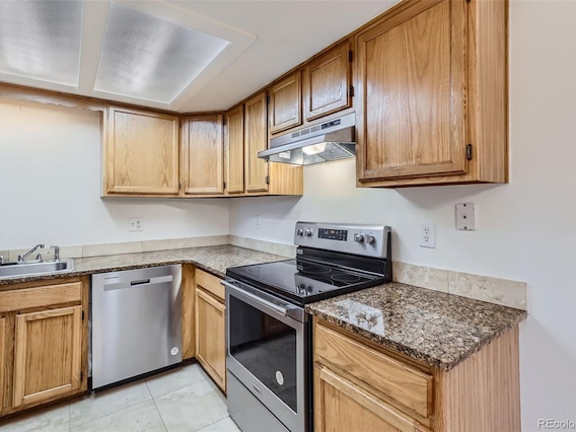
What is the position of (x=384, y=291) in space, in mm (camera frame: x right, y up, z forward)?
(450, -353, 1431)

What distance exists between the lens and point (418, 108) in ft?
3.92

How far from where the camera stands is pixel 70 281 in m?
1.89

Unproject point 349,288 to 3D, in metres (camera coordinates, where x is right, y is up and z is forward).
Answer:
(0.28, -0.33, 1.41)

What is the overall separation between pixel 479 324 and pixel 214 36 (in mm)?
1663

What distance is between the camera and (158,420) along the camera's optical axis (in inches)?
70.3

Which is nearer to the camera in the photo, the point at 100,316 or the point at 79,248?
the point at 100,316

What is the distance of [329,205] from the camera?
202 centimetres

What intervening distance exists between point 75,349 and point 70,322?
0.58 ft

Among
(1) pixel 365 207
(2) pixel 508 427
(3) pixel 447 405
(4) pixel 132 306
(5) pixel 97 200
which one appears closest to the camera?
(3) pixel 447 405

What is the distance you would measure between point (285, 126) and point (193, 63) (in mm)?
671

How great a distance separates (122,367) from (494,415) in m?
2.14

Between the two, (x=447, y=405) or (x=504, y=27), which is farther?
(x=504, y=27)

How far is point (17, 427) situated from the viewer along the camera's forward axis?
5.61ft

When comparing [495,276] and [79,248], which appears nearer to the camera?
[495,276]

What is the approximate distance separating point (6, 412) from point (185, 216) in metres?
1.79

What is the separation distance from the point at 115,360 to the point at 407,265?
6.53ft

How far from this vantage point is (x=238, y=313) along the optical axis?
172 cm

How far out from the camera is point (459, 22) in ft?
3.52

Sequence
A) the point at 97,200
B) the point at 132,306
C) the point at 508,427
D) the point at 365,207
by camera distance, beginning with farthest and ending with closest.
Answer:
the point at 97,200
the point at 132,306
the point at 365,207
the point at 508,427

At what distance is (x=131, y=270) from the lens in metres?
2.09

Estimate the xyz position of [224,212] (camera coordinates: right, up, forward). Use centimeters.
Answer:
(-67, 4, 318)

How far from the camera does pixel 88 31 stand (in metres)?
1.42
